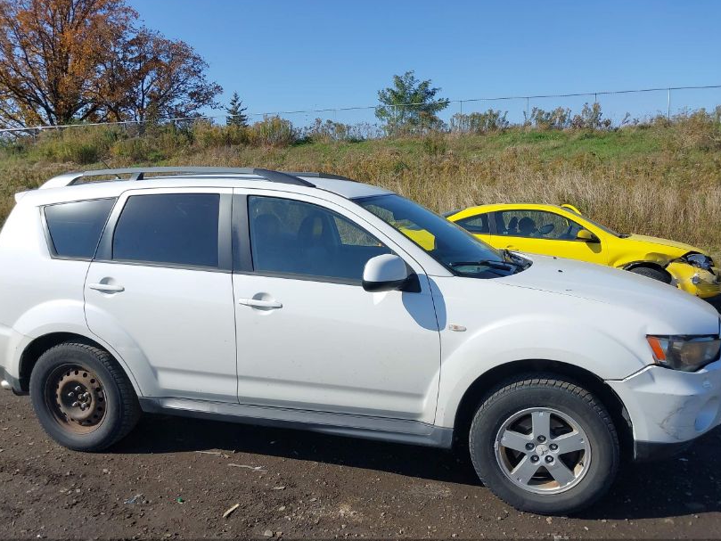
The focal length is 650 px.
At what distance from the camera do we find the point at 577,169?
1699 centimetres

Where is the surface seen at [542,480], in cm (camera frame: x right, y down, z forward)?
(98, 114, 350)

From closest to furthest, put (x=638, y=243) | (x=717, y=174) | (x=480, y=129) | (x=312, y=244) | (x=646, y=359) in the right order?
(x=646, y=359) → (x=312, y=244) → (x=638, y=243) → (x=717, y=174) → (x=480, y=129)

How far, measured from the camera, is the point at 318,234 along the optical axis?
395 centimetres

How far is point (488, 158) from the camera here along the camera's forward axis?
897 inches

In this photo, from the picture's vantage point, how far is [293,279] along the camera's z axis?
375 centimetres

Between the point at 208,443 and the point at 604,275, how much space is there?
2.86 metres

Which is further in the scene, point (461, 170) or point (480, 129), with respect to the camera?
point (480, 129)

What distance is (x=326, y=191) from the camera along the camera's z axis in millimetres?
3956

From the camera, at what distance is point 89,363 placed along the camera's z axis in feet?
13.6

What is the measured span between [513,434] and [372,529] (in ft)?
2.93

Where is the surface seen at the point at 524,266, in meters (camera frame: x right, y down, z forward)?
(1.05, -0.03, 4.16)

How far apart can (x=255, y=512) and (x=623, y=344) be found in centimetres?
215

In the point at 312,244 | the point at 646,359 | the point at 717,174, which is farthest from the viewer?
the point at 717,174

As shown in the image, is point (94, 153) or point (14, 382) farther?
point (94, 153)

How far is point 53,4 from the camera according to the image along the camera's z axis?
37.8m

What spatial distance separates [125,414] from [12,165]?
26784mm

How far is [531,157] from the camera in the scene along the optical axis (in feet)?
73.0

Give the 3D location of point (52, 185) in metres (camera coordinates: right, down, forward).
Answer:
(-2.21, -0.61, 4.64)

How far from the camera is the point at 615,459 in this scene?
3329 millimetres

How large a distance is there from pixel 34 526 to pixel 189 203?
203cm

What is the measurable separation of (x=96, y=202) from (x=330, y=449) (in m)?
2.29

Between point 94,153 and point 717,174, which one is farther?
point 94,153
